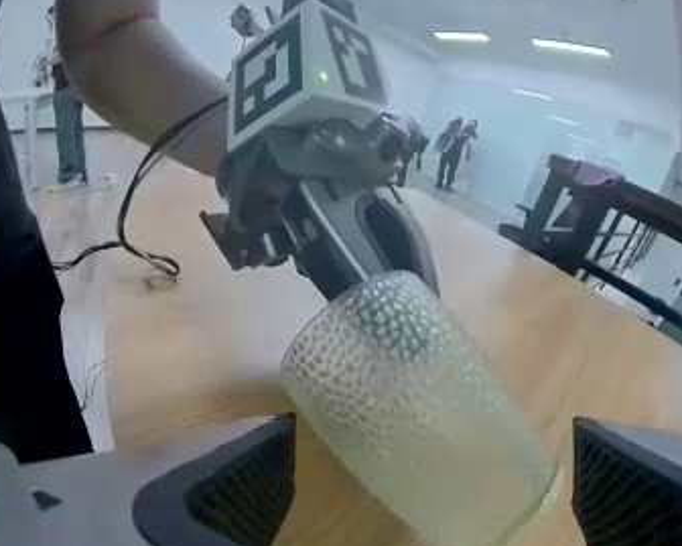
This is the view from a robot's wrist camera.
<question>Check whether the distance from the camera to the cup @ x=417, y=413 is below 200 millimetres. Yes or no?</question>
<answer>yes</answer>
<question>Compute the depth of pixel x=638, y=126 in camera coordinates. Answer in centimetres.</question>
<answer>about 281.3 centimetres</answer>
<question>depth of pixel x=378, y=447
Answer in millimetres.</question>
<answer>about 109 millimetres</answer>
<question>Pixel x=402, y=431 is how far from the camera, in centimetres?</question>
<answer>about 10.6 centimetres</answer>
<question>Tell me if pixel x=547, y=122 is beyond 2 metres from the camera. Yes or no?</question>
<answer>yes</answer>
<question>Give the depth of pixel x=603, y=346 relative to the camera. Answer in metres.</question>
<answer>about 0.335 metres</answer>
